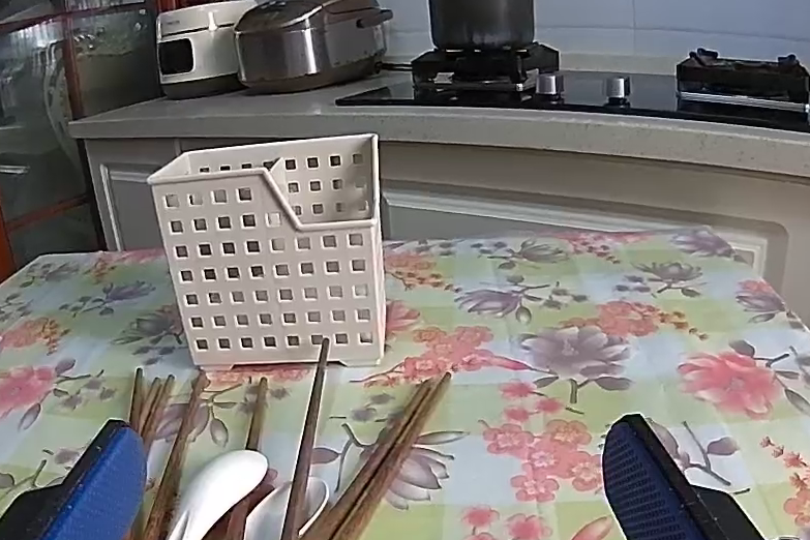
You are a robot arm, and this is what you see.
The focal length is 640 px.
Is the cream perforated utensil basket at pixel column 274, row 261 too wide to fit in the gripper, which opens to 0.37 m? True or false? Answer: False
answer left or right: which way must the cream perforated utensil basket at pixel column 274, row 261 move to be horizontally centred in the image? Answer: Right
